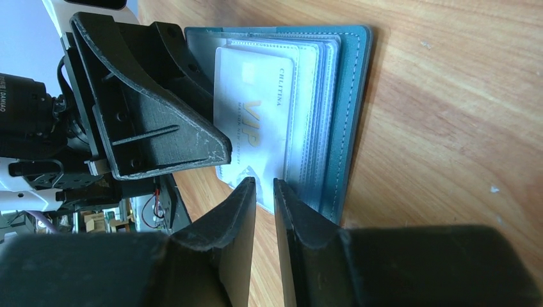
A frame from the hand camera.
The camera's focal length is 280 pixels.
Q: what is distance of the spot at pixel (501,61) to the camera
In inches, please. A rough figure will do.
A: 3 in
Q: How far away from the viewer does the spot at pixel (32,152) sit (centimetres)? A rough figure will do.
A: 23 cm
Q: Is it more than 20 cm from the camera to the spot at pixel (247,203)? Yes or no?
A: no
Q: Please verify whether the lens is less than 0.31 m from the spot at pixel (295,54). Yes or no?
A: yes
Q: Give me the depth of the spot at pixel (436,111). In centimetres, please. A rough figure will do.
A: 9 cm
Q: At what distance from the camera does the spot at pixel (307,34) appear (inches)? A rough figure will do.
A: 5 in
